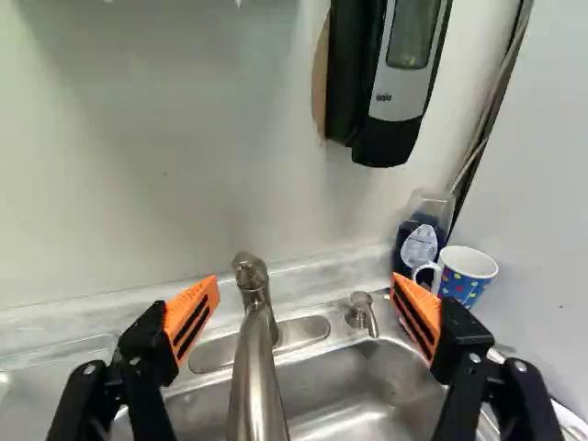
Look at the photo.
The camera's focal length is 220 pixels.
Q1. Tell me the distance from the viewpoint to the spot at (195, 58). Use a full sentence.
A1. The estimated depth of the spot at (195, 58) from the camera is 26.0 cm.

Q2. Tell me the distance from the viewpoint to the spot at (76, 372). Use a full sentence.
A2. The estimated depth of the spot at (76, 372) from the camera is 9.6 cm.

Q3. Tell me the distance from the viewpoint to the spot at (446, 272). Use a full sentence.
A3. The estimated depth of the spot at (446, 272) from the camera is 38.3 cm.

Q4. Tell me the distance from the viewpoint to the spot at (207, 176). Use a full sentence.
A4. The estimated depth of the spot at (207, 176) from the camera is 33.6 cm.

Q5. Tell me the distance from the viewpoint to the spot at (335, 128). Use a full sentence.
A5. The estimated depth of the spot at (335, 128) from the camera is 31.9 cm.

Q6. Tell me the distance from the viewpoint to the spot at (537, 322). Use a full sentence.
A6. The estimated depth of the spot at (537, 322) from the camera is 32.9 cm.

